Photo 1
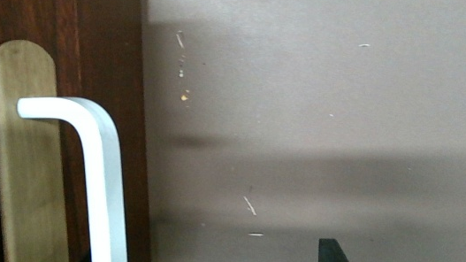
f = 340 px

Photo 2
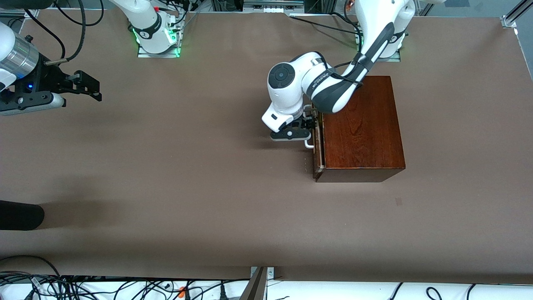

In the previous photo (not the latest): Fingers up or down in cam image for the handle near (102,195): up
